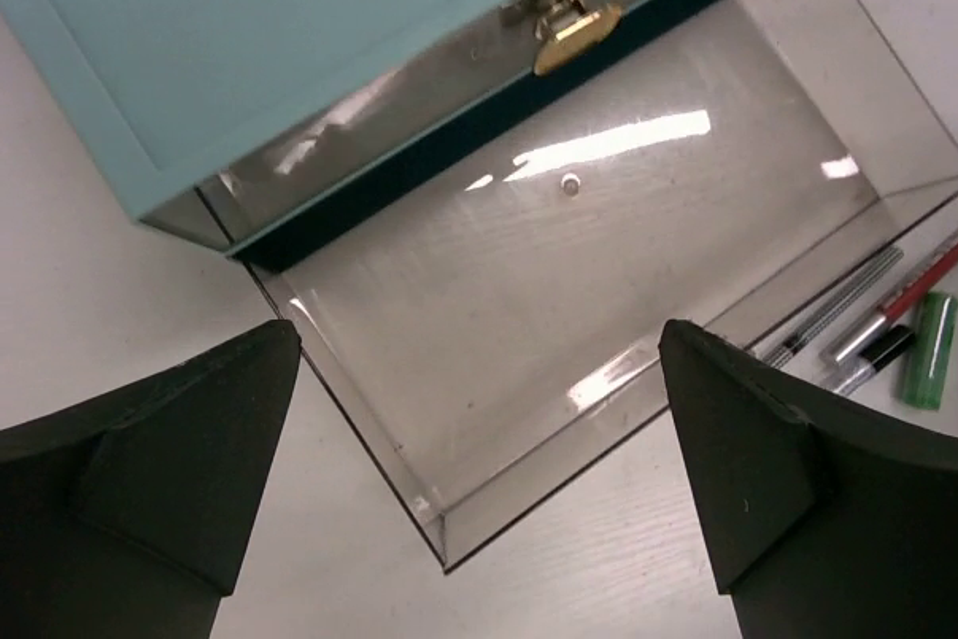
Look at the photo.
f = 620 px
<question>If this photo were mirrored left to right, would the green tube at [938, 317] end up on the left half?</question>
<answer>Yes</answer>
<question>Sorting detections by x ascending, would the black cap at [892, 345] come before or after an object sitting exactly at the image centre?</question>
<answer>After</answer>
